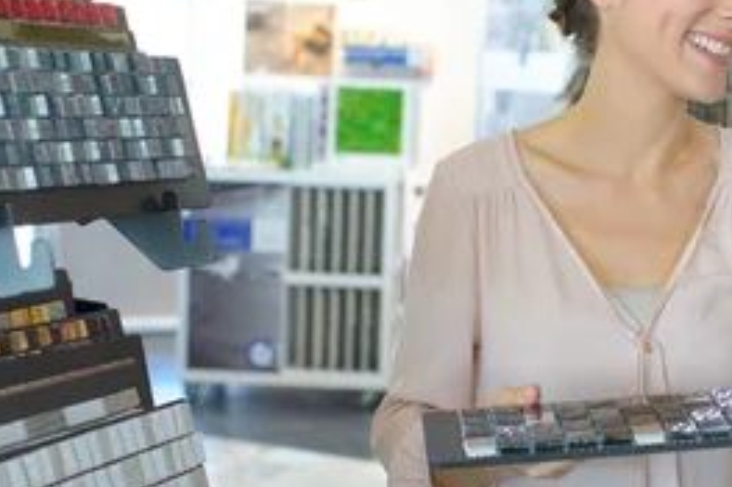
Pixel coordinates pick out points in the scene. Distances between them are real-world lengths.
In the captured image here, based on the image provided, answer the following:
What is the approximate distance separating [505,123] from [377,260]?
115 cm

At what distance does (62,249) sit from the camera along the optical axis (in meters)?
10.8

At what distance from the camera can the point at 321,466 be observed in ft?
26.9

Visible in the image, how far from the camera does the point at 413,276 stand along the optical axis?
2.14 meters

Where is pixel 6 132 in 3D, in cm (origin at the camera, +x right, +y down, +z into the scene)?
(-32, -10, 157)

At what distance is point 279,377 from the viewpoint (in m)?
9.43

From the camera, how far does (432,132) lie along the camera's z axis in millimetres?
13800

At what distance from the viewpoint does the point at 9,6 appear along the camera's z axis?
66.4 inches

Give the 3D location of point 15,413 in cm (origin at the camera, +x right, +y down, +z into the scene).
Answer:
(-33, 16, 167)

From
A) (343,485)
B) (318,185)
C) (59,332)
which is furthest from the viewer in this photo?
(318,185)

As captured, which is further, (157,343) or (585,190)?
(157,343)

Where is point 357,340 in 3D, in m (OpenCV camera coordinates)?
(-0.04, 0.54, 9.43)

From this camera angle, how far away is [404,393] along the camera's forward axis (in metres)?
2.08

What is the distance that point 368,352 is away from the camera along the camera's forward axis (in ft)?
30.9

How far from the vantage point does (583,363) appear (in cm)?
205

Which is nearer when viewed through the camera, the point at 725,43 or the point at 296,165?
the point at 725,43

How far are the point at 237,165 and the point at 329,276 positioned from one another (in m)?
0.79

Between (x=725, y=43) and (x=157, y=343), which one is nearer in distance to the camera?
(x=725, y=43)

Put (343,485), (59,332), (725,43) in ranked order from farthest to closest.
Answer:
(343,485) > (725,43) > (59,332)

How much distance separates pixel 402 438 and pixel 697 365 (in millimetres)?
372

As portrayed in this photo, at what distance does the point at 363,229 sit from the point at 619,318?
7309 millimetres

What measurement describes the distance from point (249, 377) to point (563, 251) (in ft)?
24.5

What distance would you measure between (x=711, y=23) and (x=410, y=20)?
11.8 metres
